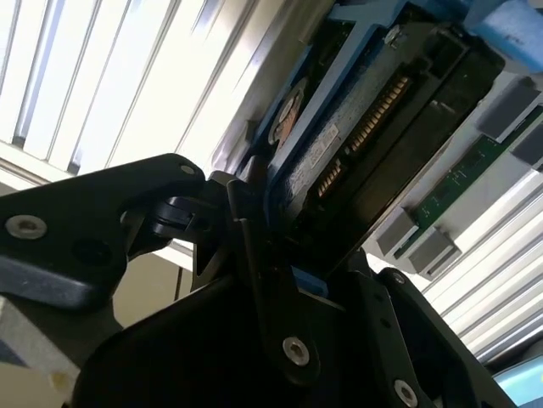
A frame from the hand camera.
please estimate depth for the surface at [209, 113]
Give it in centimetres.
About 23.2cm from the camera.
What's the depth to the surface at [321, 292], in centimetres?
I'd estimate 10.4cm.
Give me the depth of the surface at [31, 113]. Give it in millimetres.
The camera is 233mm from the surface at [31, 113].
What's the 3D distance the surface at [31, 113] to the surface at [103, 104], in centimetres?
roughly 5.3cm
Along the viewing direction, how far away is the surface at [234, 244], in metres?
0.093m, roughly.
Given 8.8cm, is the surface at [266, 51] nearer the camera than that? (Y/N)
N.
